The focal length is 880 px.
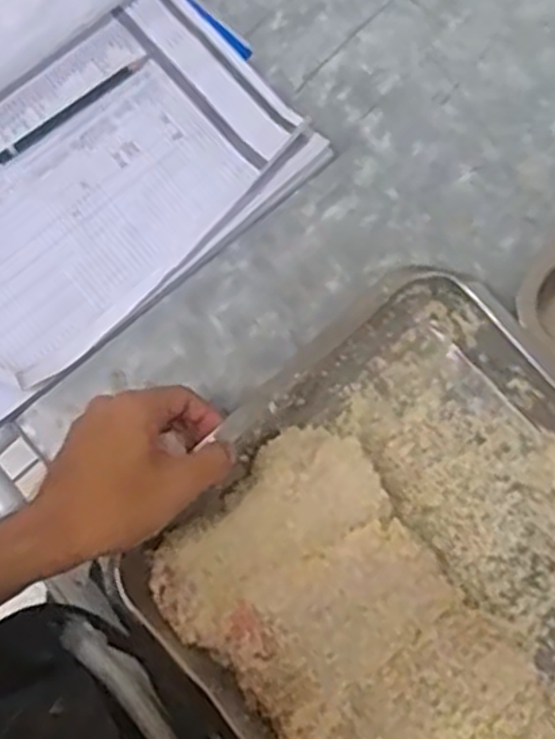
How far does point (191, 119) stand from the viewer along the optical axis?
595mm

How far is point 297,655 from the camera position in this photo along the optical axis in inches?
20.52

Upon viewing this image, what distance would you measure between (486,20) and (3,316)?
405 mm

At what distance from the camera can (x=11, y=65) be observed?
0.58 metres

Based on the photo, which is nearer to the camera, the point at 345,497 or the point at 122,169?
the point at 345,497

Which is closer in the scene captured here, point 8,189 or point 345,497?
point 345,497

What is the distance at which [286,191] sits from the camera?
58.5cm

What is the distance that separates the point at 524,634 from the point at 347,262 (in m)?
0.24

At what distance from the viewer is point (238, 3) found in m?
0.62

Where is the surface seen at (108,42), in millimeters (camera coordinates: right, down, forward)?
(-121, -235, 600)

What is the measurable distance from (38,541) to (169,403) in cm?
10.7

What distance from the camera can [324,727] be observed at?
1.702 feet

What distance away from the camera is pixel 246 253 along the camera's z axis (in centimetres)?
58.9

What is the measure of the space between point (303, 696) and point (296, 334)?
0.698ft

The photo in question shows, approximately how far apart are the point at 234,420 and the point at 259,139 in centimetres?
19.4

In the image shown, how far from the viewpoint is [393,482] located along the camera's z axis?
562 mm

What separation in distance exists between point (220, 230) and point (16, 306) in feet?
0.48

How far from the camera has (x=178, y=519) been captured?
0.55m

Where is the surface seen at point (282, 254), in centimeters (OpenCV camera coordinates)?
(0.3, -7.9, 59.6)

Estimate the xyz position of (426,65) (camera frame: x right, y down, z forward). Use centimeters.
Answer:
(10.7, -21.9, 61.9)
